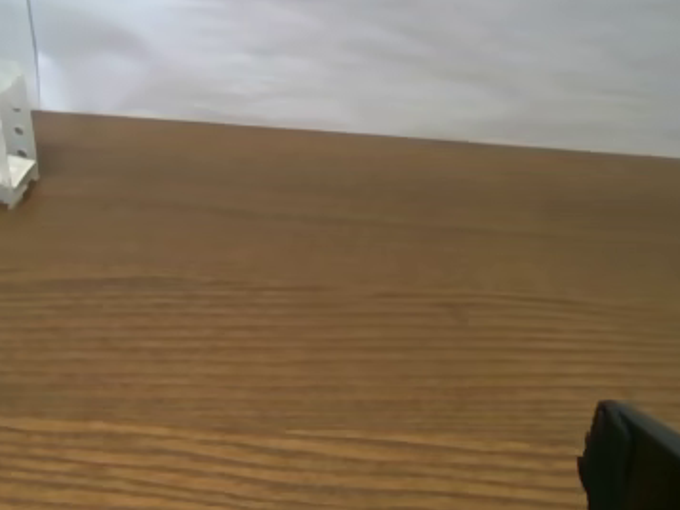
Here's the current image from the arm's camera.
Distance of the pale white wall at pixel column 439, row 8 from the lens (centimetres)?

~58.3 centimetres.

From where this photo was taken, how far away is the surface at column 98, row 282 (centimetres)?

~38.6 centimetres.

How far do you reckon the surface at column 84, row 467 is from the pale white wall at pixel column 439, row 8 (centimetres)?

~49.4 centimetres.

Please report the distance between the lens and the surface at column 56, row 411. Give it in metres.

~0.298 metres.

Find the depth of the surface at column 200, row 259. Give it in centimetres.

~42.5 centimetres.

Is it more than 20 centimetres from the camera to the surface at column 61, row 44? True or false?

True.

